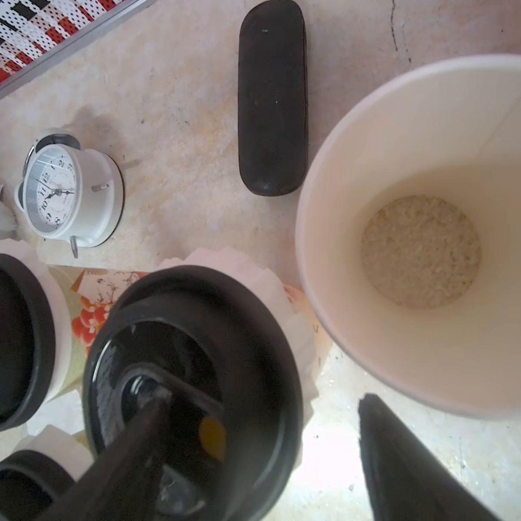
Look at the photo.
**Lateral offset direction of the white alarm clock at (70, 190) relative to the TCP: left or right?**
left

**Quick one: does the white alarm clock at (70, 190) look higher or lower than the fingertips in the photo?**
higher

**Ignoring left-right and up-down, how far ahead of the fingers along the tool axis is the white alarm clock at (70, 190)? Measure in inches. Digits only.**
10.7

